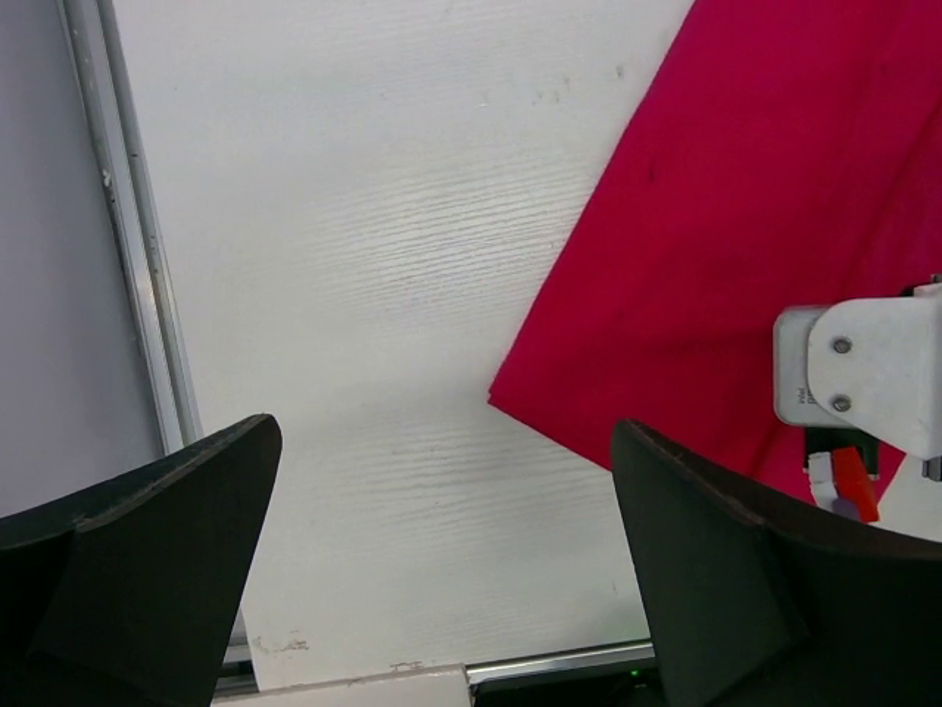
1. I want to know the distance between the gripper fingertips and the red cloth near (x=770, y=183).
About 26.3 cm.
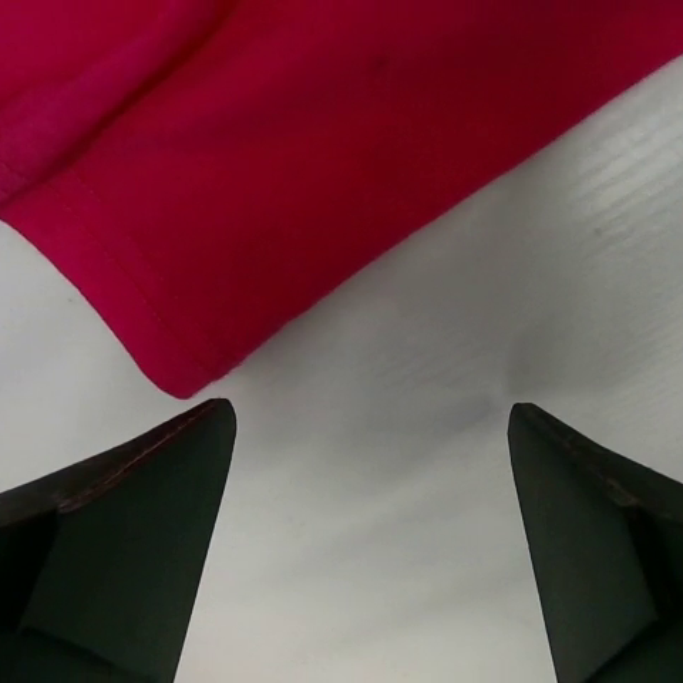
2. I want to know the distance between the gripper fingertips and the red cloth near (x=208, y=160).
About 7.4 cm.
